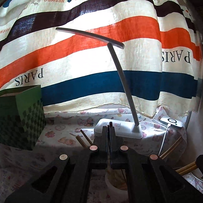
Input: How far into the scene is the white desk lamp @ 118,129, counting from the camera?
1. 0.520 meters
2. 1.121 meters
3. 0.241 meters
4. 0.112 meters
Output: 3
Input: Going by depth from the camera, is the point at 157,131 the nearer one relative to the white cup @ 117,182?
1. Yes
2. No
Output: 2
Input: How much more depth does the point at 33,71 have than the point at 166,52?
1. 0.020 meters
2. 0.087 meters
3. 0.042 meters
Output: 3
